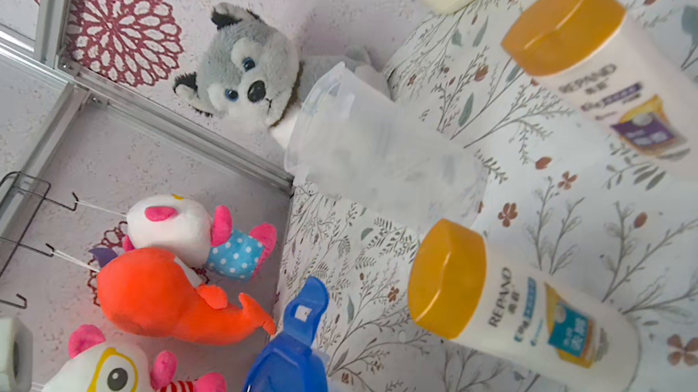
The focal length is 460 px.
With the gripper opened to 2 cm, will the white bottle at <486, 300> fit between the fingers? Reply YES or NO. NO
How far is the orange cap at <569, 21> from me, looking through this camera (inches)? 6.7
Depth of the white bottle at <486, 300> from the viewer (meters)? 0.181
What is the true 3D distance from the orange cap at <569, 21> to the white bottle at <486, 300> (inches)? 4.0
